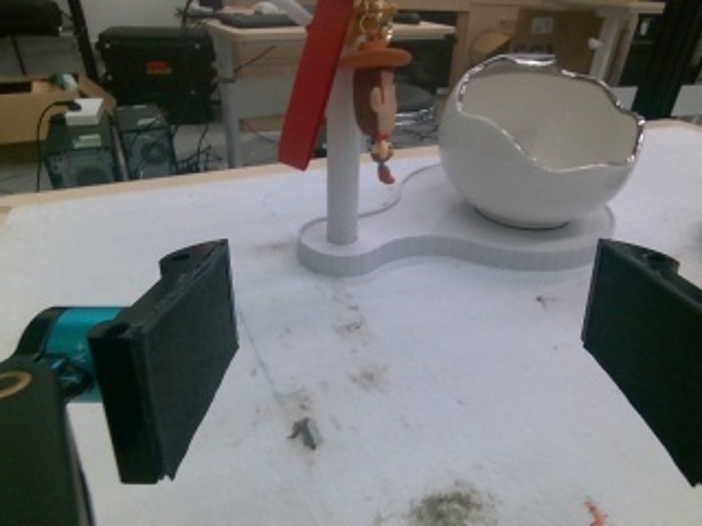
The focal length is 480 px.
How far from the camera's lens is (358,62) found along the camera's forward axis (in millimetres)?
228

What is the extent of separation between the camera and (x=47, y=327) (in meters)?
0.08

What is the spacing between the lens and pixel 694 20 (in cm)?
120.3

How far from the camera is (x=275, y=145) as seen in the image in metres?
2.36

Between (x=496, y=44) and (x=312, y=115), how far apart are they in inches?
103.20

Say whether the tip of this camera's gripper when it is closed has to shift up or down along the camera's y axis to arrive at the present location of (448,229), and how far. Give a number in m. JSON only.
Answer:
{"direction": "up", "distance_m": 0.031}

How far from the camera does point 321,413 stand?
21.1cm

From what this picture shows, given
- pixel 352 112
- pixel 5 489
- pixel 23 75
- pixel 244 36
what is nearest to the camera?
pixel 5 489

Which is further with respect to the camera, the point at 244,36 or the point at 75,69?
the point at 75,69

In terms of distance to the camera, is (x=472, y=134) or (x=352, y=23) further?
(x=472, y=134)

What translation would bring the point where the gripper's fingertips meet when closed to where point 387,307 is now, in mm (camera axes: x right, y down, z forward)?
(7, 19, 164)

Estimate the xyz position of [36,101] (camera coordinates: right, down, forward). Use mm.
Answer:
(-1273, -653, 1962)

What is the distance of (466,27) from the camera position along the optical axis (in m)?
2.65

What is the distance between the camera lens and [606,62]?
2.06 metres

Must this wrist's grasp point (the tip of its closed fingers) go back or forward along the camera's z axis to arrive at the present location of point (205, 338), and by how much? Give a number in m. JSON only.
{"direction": "back", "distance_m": 0.027}

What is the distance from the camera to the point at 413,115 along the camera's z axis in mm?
1172

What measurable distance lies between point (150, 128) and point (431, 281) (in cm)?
146.6

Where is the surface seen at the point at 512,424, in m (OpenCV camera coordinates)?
(0.071, 0.071, 0.208)

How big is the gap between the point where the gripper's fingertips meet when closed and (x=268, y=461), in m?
0.11

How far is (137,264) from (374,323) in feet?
0.52

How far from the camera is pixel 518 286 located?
11.80 inches

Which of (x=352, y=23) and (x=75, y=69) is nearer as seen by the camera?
(x=352, y=23)

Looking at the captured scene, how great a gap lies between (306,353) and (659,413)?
18.0 cm

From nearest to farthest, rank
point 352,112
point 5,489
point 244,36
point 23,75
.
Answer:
1. point 5,489
2. point 352,112
3. point 244,36
4. point 23,75

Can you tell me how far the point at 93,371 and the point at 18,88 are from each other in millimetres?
2577

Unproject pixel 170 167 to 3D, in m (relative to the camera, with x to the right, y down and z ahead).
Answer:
(-0.599, -0.316, 1.599)

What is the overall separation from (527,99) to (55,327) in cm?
36.4
